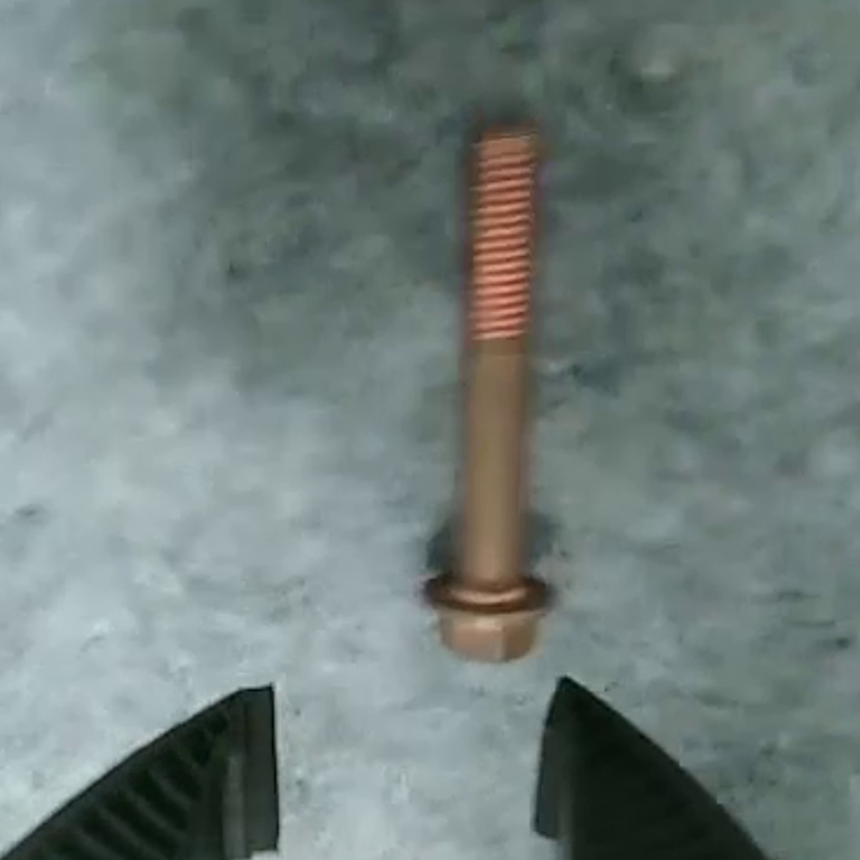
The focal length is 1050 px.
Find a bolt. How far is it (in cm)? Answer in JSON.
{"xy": [495, 401], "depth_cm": 15.0}
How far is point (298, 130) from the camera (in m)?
0.145
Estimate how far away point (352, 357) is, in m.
0.157
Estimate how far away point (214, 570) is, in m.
0.170
